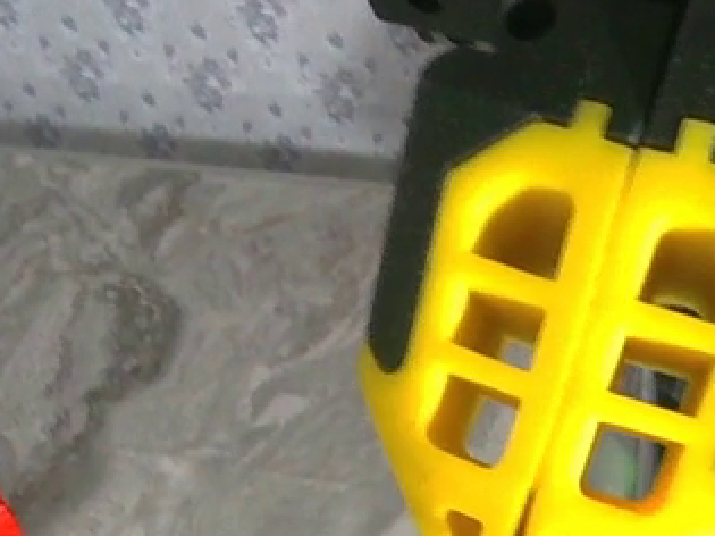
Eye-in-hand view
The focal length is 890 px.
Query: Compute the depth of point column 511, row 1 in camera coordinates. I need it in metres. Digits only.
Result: 0.104
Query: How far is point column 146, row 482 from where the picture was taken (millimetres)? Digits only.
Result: 480
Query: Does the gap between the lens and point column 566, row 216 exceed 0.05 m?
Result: Yep
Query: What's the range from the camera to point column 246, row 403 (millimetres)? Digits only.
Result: 522
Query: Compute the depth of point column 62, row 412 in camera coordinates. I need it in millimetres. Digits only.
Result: 526
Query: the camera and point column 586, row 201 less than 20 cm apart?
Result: Yep
